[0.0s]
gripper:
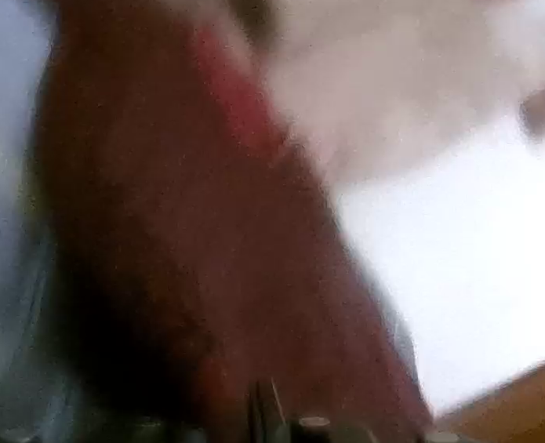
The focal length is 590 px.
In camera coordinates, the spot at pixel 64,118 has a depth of 11.0 inches.
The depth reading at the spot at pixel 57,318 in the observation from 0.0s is 8.4 inches.
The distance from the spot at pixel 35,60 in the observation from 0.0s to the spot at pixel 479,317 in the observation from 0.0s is 34.6 inches.
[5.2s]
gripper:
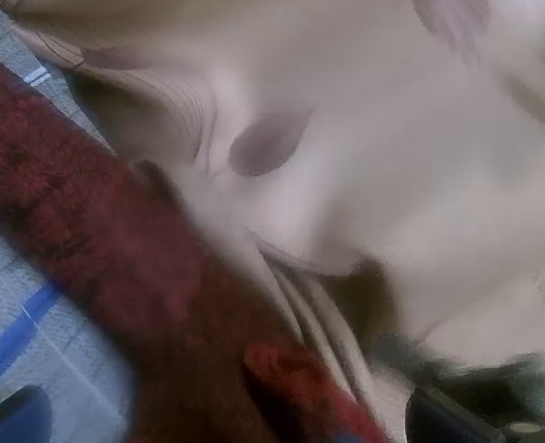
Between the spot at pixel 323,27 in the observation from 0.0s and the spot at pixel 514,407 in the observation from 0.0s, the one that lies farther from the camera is the spot at pixel 514,407 in the observation from 0.0s.
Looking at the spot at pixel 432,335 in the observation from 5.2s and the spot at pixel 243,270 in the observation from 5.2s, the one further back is the spot at pixel 432,335 in the observation from 5.2s.
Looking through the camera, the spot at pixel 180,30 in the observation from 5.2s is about 18.0 inches away.
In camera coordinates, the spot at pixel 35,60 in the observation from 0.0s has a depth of 11.6 inches.
